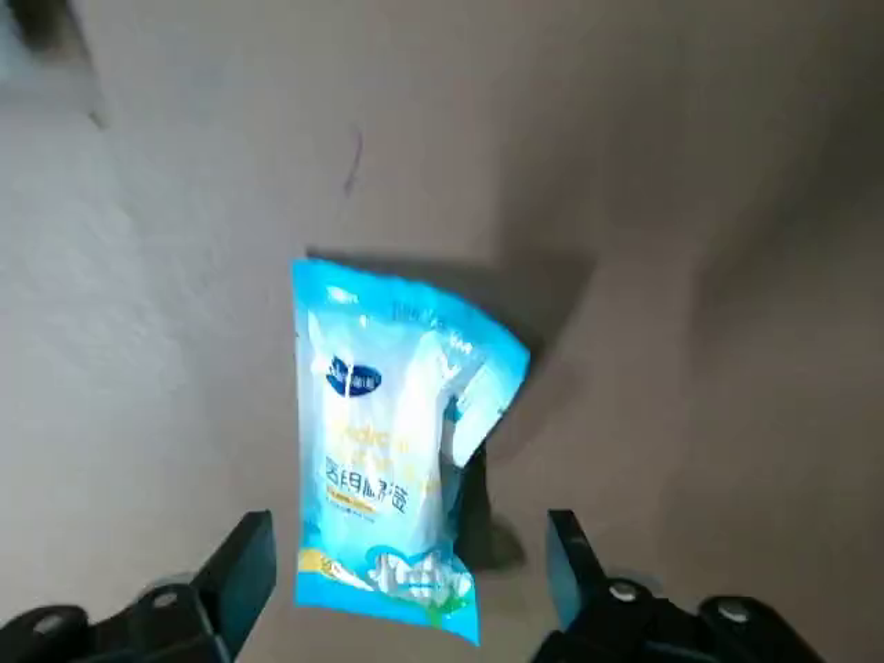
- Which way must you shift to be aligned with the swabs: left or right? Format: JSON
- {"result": "left"}
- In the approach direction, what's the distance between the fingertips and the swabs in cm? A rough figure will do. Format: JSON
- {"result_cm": 6}
